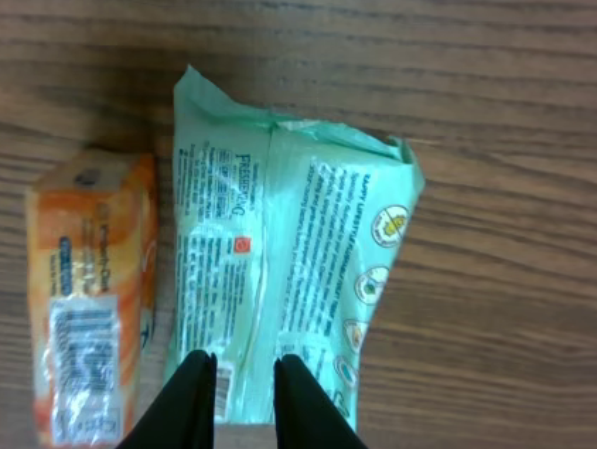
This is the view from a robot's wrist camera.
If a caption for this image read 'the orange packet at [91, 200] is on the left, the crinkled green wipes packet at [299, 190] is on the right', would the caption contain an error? No
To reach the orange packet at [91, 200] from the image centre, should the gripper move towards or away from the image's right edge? Away from
